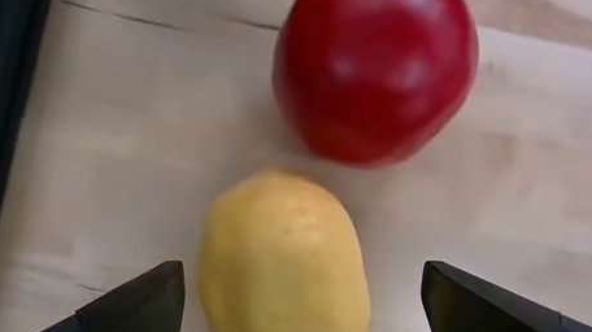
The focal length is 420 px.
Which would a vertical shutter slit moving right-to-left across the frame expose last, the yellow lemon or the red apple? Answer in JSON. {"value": "the yellow lemon"}
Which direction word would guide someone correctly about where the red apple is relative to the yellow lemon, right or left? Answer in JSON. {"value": "right"}
